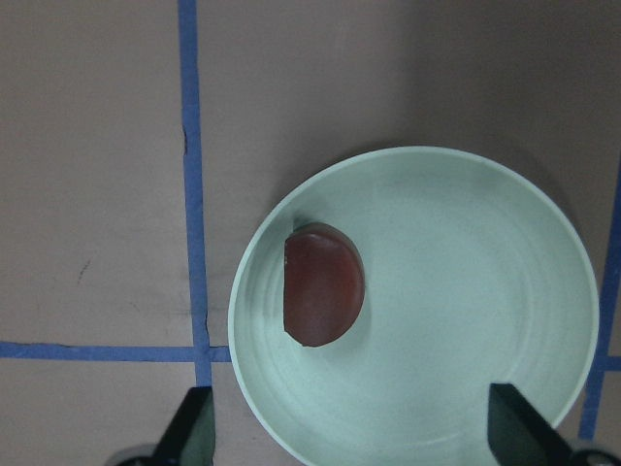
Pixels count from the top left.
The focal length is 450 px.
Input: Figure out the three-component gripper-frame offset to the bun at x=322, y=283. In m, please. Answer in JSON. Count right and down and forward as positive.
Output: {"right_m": -0.008, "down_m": -0.026, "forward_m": 0.068}
